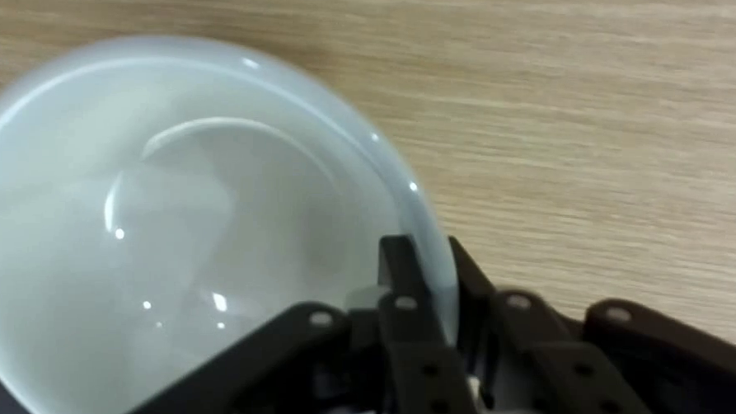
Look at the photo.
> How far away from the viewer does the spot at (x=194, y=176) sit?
18.4cm.
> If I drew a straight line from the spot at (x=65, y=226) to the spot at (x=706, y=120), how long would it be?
18.6cm.
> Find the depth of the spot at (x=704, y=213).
19.4cm.
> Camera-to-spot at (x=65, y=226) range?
16.7cm.
